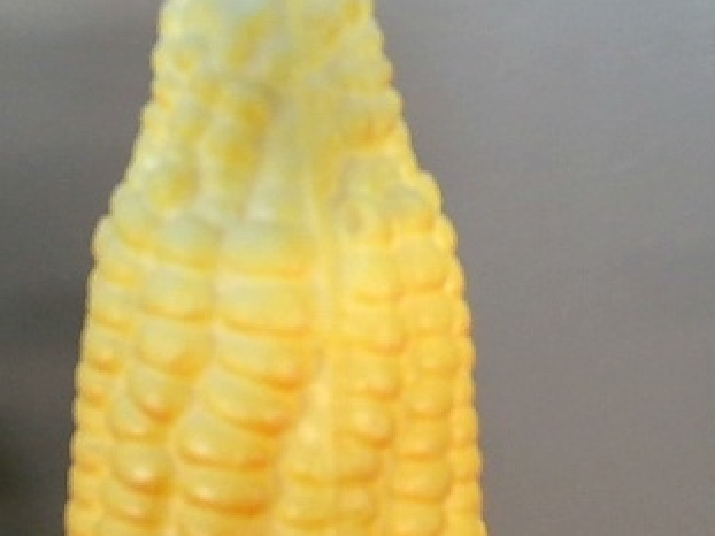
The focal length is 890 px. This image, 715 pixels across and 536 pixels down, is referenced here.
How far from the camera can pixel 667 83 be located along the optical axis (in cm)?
36.1

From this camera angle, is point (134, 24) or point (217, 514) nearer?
point (217, 514)

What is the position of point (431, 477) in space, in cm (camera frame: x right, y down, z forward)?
(0.8, 2.2, 9.4)

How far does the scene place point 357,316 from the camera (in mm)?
88

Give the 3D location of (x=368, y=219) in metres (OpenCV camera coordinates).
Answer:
(0.001, -0.005, 0.091)

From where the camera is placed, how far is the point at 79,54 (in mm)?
362

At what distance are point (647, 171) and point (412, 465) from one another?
1.014 feet

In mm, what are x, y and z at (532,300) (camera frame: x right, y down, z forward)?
(77, 14, 390)

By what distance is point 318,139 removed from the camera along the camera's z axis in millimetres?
91

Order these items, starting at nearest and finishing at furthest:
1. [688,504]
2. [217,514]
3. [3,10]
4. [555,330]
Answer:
1. [217,514]
2. [3,10]
3. [555,330]
4. [688,504]

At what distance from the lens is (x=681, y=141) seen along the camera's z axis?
0.368 metres

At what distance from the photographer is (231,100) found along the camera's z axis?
0.293 feet

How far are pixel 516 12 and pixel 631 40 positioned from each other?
0.048 m

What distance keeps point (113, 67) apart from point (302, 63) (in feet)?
0.963

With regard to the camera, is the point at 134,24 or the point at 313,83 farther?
the point at 134,24

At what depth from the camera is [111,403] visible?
8.9 cm

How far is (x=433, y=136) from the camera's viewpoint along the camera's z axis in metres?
0.369

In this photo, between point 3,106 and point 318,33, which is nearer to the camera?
point 318,33

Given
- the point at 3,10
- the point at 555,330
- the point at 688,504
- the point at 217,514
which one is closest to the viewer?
the point at 217,514

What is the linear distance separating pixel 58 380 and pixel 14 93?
0.128m

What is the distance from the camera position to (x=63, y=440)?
1.352ft

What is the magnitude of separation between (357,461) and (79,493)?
0.096 feet
